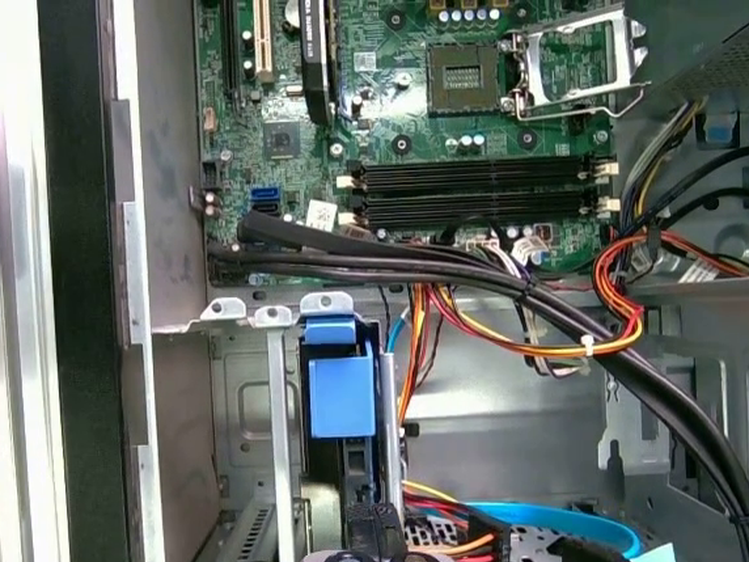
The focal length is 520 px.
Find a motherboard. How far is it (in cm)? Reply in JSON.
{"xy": [360, 118], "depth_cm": 30.9}
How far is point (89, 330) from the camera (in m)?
0.156
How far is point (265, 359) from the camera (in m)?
0.328
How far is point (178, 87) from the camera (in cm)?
28.3
